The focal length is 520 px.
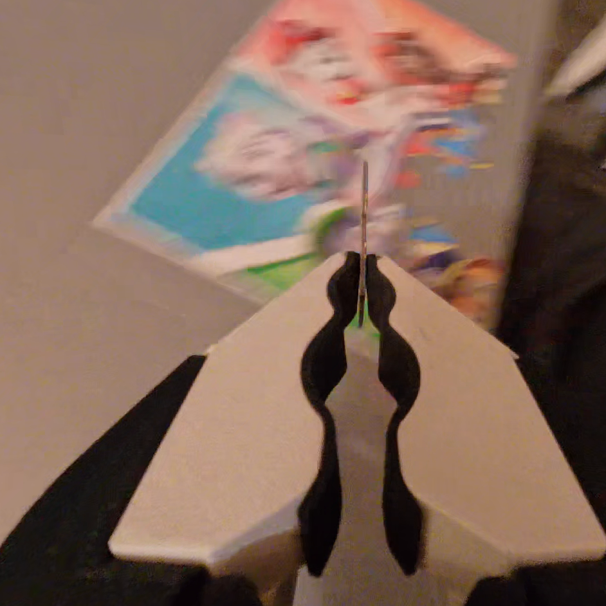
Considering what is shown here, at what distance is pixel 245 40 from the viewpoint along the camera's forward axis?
28.6 centimetres

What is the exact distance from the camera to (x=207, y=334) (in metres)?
0.216

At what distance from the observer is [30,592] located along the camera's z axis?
64 mm

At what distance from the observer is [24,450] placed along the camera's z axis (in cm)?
18.9

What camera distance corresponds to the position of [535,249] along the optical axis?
35.2cm

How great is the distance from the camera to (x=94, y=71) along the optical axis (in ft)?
0.853

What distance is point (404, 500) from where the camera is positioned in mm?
72

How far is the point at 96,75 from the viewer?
0.259 metres
